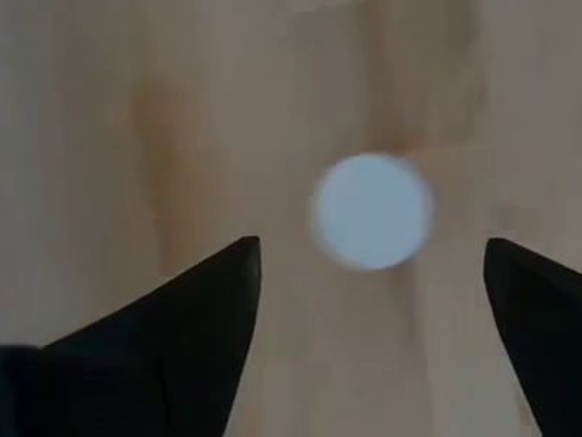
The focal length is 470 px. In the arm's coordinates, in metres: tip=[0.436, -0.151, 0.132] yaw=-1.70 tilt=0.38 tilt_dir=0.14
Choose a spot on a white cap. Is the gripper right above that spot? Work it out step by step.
White cap: pixel (371, 212)
Where the gripper would land: (385, 236)
Gap right in the image ~ -0.005 m
Gap up in the image ~ 0.009 m
Image right, in the arm's axes = (cos(yaw), sin(yaw)) = (cos(-1.70), sin(-1.70)) = (-0.129, -0.992)
Image up, in the arm's axes = (-sin(yaw), cos(yaw)) = (0.992, -0.129)
Move = gap right * image right + gap up * image up = -0.005 * (-0.129, -0.992) + 0.009 * (0.992, -0.129) = (0.010, 0.004) m
Goal = tip + move = (0.436, -0.151) + (0.010, 0.004) = (0.446, -0.147) m
Length of the move = sqrt(0.010**2 + 0.004**2) = 0.011 m
Lined up (within 0.02 m)? 0.011 < 0.02, so yes
